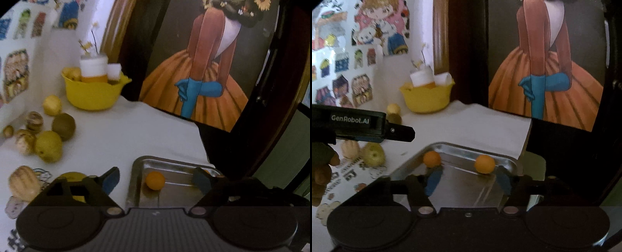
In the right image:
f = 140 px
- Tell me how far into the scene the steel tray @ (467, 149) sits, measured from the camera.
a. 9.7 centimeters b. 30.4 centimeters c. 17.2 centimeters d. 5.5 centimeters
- b
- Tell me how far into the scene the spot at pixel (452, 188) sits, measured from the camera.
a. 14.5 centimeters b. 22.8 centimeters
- b
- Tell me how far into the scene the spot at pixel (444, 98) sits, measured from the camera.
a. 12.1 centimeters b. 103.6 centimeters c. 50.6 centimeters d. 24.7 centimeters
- c
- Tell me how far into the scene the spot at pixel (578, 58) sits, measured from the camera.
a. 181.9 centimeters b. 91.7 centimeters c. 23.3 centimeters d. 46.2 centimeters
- d
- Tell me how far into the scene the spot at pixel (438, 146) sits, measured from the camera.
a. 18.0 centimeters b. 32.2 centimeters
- b
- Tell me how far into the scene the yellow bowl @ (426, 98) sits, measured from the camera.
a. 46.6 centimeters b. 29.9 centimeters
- a
